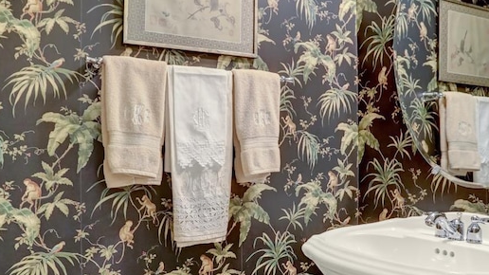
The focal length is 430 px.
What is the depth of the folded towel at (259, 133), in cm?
149.0
